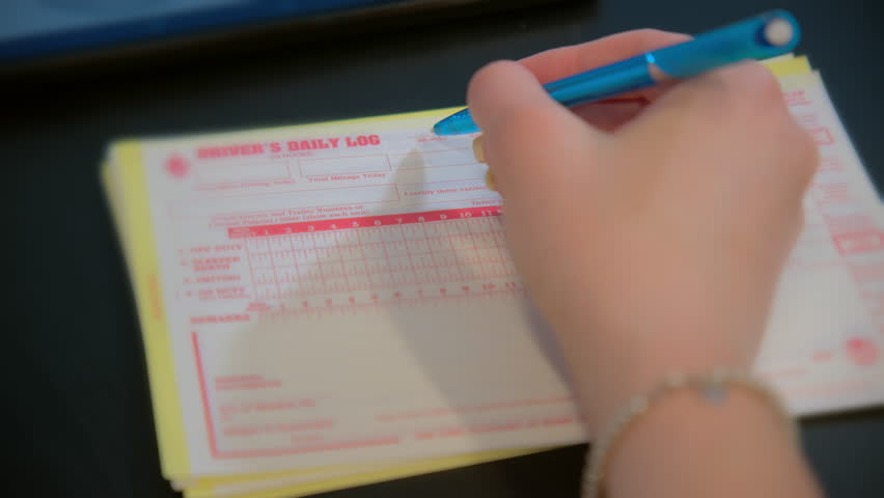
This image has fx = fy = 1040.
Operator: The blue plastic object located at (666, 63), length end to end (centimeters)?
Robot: 13.0
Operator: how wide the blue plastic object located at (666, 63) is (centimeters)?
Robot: 1.0
